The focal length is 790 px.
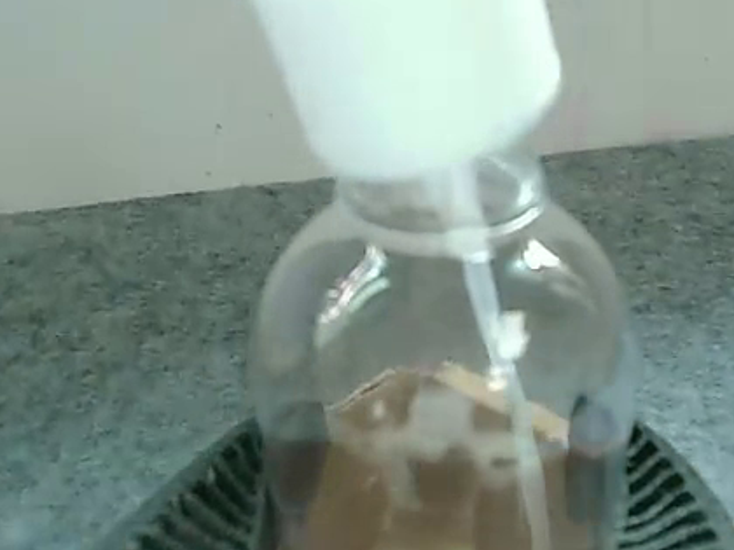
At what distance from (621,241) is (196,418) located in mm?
140

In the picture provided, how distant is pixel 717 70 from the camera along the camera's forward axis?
0.286 m

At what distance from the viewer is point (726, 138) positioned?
0.971ft

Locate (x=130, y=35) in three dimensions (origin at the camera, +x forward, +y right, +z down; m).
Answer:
(0.245, -0.072, -0.073)

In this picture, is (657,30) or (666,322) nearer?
(666,322)

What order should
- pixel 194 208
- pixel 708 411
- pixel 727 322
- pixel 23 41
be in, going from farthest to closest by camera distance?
pixel 194 208 > pixel 23 41 > pixel 727 322 > pixel 708 411

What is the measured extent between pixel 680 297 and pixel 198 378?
0.135m

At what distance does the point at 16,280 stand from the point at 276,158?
0.298 ft

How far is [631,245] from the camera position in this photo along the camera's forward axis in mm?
243

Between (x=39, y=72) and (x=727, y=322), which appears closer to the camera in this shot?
(x=727, y=322)

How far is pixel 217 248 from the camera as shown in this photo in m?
0.248

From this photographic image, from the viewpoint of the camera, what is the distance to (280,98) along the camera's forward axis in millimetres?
264

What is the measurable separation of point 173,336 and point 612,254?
0.132 meters

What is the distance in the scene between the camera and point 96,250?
0.815 feet

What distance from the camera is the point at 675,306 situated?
0.218 metres

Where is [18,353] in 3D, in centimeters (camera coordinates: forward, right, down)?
(21.1, -9.0, 2.0)

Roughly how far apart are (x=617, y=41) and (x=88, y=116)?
0.588 ft

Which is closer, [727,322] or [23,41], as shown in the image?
[727,322]

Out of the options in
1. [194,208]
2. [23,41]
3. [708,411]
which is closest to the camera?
[708,411]

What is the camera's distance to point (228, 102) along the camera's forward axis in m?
0.262

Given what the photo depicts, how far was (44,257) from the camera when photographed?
246 mm

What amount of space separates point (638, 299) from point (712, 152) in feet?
0.327

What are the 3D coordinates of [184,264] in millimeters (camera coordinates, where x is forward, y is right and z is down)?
(242, -55, -3)
